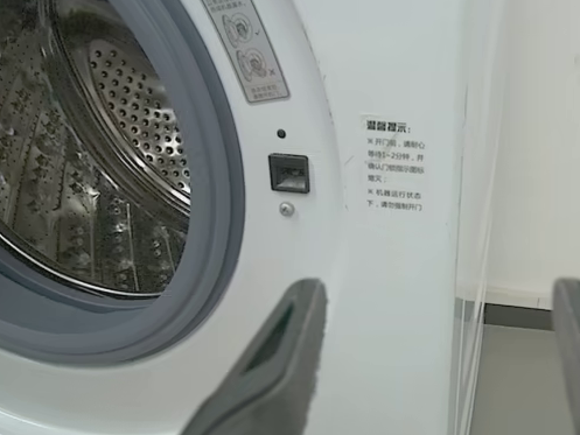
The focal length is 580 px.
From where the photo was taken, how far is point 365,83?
278 millimetres

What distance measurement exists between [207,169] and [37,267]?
0.951 feet

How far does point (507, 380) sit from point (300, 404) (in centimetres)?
83.8

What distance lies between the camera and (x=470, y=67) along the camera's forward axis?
26.3 centimetres

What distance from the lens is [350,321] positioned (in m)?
0.337

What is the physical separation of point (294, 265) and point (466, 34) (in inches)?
6.74

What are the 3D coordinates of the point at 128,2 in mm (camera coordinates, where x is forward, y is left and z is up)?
(326, 79, 108)

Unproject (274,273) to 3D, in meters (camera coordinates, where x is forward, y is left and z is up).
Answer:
(0.369, 0.009, -0.035)

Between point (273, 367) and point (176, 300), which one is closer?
point (273, 367)

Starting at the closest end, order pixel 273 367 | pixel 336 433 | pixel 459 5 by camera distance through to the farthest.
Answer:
pixel 273 367
pixel 459 5
pixel 336 433

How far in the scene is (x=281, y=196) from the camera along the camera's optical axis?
34.4 cm

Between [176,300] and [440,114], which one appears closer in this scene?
[440,114]

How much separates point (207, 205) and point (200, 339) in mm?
108

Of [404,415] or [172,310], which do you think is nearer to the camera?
[404,415]

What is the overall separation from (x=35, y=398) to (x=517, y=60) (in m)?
0.703

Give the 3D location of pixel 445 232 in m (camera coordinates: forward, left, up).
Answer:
(0.293, -0.080, -0.007)

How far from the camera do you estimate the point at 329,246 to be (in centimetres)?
33.7

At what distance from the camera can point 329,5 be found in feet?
0.889

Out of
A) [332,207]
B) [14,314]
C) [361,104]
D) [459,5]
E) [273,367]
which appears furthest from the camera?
[14,314]

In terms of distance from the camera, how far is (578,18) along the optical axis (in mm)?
737

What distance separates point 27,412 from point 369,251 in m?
0.356

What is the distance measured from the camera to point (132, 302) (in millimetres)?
523

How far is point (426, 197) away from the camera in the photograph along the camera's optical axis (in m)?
0.289
